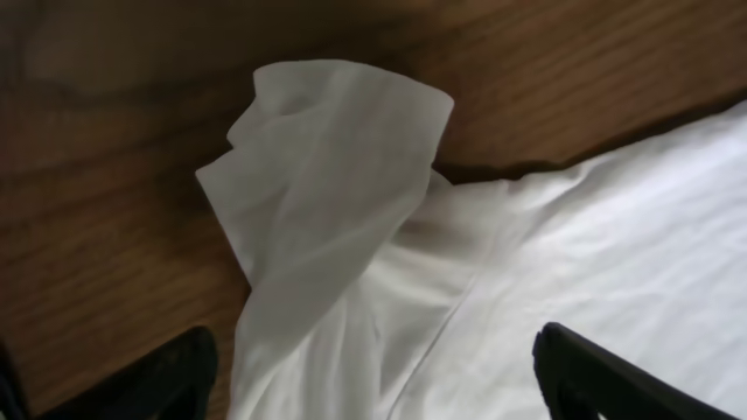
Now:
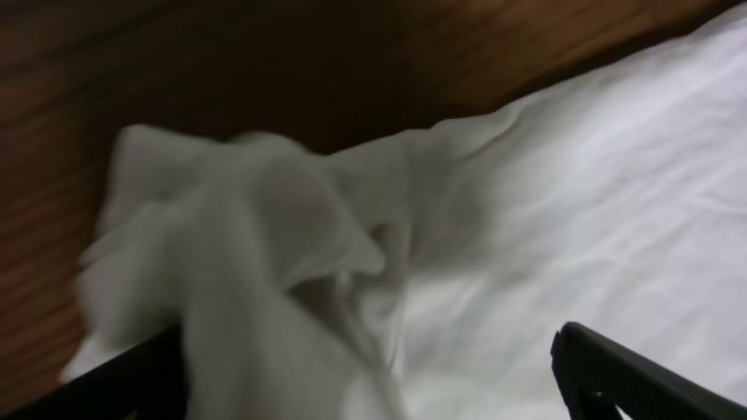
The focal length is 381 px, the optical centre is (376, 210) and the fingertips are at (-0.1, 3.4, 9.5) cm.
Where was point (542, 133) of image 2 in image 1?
[609, 186]
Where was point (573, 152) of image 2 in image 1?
[634, 202]
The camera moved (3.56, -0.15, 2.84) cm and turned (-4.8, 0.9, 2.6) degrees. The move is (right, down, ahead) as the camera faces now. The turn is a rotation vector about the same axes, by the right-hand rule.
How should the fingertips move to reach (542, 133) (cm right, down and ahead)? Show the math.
Match in image 1: (609, 186)
Lens distortion: small
Without the rotation = (609, 186) rotated by (4.8, -0.9, -2.6) degrees = (601, 144)
Shift in x = 601 - 542 = 59 px
Pixels from centre = 601 - 376 = 225 px
Depth = (focal length · move right - pixels from centre · move ahead) / shift = (381 · 3.56 - 225 · 2.84) / 59 = (1356.36 - 639) / 59 = 717.36 / 59 = 12.2 cm
Right of the camera = (x - centre x) · depth / focal length = (542 - 376) · 12.2 / 381 = 5.3 cm
Down from the camera = (y - centre y) · depth / focal length = (133 - 210) · 12.2 / 381 = -2.5 cm
From the fingertips = (right, down, depth) - fingertips = (5.3, -2.5, 12.2) - (-0.1, 3.4, 9.5) = (5.4, -5.9, 2.7) cm
Between the fingers? no
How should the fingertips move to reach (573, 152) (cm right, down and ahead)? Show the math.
Match in image 1: (634, 202)
Lens distortion: small
Without the rotation = (634, 202) rotated by (4.8, -0.9, -2.6) degrees = (626, 159)
Shift in x = 626 - 573 = 53 px
Pixels from centre = 626 - 376 = 250 px
Depth = (focal length · move right - pixels from centre · move ahead) / shift = (381 · 3.56 - 250 · 2.84) / 53 = (1356.36 - 710) / 53 = 646.36 / 53 = 12.2 cm
Right of the camera = (x - centre x) · depth / focal length = (573 - 376) · 12.2 / 381 = 6.3 cm
Down from the camera = (y - centre y) · depth / focal length = (152 - 210) · 12.2 / 381 = -1.9 cm
From the fingertips = (right, down, depth) - fingertips = (6.3, -1.9, 12.2) - (-0.1, 3.4, 9.5) = (6.4, -5.3, 2.7) cm
Between the fingers? no
